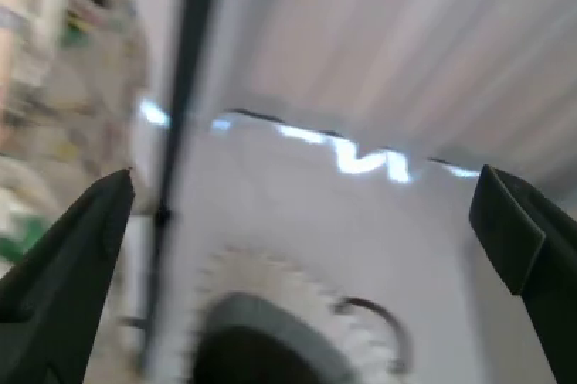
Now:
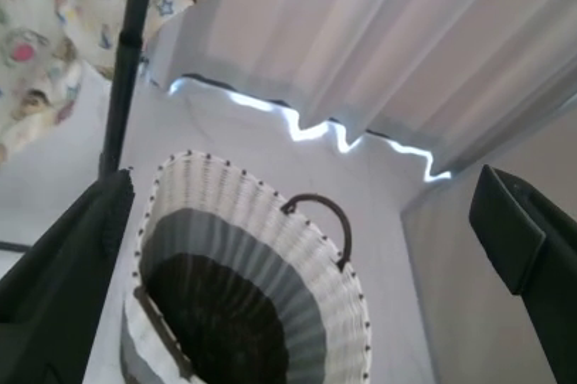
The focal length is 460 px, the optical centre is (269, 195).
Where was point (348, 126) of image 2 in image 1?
[408, 155]
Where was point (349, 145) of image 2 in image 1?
[409, 174]
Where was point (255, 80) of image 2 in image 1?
[306, 113]
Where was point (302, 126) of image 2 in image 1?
[357, 156]
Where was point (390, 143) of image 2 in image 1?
[452, 170]
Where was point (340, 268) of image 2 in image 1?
[397, 376]
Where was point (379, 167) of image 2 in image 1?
[440, 199]
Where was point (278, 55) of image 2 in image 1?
[329, 89]
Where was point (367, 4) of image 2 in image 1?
[429, 38]
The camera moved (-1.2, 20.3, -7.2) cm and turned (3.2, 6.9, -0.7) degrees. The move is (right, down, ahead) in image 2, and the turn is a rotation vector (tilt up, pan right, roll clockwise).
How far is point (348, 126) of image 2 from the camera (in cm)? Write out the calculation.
Match in image 1: (408, 155)
Lens distortion: small
Without the rotation = (408, 155) rotated by (-3.2, -6.9, 0.7) degrees = (349, 183)
Disparity in y = 183 - 126 = 57 px
Pixels from centre = 183 - 195 = -12 px
Depth = (focal length × move down - pixels from centre × move ahead) / disparity = (460 × 20.3 - (-12) × (-7.2)) / 57 = (9338 - 86.4) / 57 = 9251.6 / 57 = 162.3 cm
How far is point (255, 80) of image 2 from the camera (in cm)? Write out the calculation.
Match in image 1: (306, 113)
Lens distortion: small
Without the rotation = (306, 113) rotated by (-3.2, -6.9, 0.7) degrees = (251, 140)
Disparity in y = 140 - 80 = 60 px
Pixels from centre = 140 - 195 = -55 px
Depth = (focal length × move down - pixels from centre × move ahead) / disparity = (460 × 20.3 - (-55) × (-7.2)) / 60 = (9338 - 396) / 60 = 8942 / 60 = 149.0 cm
